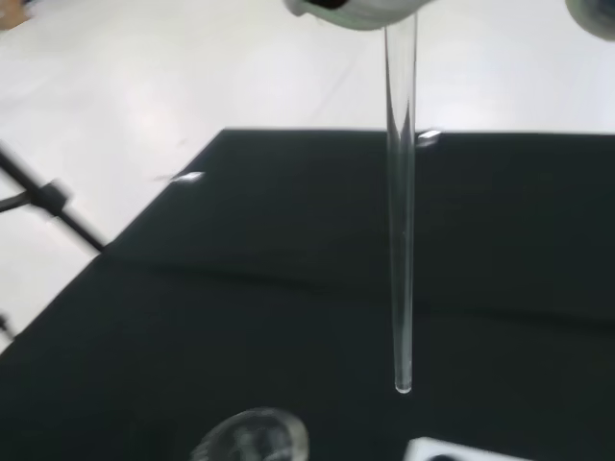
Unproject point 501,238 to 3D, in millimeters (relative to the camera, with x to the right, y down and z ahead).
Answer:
(205, 8, 633)

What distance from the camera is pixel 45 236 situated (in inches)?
78.82

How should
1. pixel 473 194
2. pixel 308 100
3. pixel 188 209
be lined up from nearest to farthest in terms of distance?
pixel 473 194, pixel 188 209, pixel 308 100

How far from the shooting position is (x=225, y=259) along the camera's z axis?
687 millimetres

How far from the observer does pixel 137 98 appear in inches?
116.22

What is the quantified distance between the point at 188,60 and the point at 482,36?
1.578 metres

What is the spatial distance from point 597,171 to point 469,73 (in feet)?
6.154

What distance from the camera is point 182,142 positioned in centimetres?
246.6

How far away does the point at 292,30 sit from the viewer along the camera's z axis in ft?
11.259

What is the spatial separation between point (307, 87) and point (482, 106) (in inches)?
34.29

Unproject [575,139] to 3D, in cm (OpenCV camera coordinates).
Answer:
(34.2, -11.9, 76.6)

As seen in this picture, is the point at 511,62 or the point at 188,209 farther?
the point at 511,62

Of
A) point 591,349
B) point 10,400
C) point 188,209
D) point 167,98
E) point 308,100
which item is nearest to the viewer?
point 591,349

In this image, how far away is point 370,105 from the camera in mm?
2473

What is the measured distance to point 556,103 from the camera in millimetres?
2139

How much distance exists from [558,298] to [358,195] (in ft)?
0.922

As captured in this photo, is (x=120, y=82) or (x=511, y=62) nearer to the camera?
(x=511, y=62)

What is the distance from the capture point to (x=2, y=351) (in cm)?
64.7

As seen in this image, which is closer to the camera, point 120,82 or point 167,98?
point 167,98

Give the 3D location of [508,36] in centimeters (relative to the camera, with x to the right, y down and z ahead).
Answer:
(90.8, -89.7, 271.0)

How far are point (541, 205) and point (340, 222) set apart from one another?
229mm

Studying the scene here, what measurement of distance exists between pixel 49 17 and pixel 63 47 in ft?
3.047

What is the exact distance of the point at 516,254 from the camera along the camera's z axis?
61.0cm
